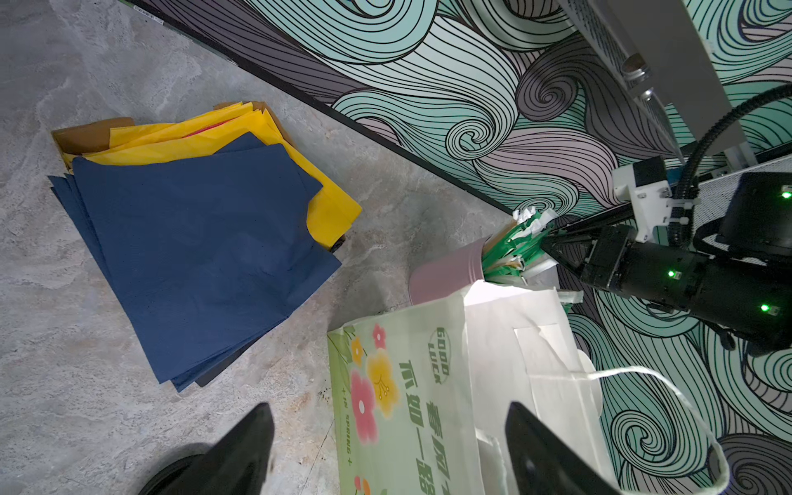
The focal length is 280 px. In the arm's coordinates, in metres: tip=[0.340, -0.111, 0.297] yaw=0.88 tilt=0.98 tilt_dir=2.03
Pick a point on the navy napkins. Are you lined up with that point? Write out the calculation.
Navy napkins: at (193, 257)
Where the gripper would land, going straight down: (255, 389)
Error right in the image ≈ -0.084 m
Error up in the image ≈ 0.111 m
Image right, in the arm's axes = (cos(yaw), sin(yaw)) = (cos(0.88), sin(0.88)) = (0.637, 0.771)
Image up, in the arm's axes = (-sin(yaw), cos(yaw)) = (-0.771, 0.637)
Move = error right · image right + error up · image up = -0.084 · (0.637, 0.771) + 0.111 · (-0.771, 0.637) = (-0.139, 0.006) m
Target = tip + move = (0.340, -0.111) + (-0.139, 0.006) = (0.201, -0.105) m
Distance to move = √((-0.139)² + 0.006²) = 0.139 m
Lined up (within 0.02 m)? 0.139 ≥ 0.02, so no
